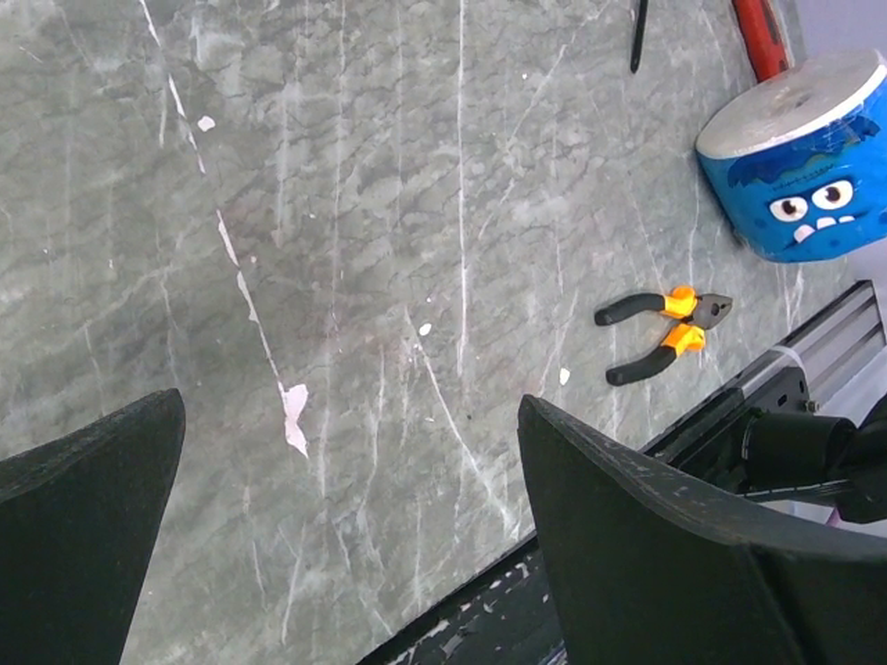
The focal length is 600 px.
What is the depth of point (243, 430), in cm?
25.9
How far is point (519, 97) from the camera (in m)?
0.35
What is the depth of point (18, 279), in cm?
21.8
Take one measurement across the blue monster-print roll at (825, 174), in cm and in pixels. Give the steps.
Real size ≈ 13.4 cm
Edge pixels: (778, 77), (860, 246)
Size in the image = √((860 − 778)² + (246 − 77)²) = 188 px
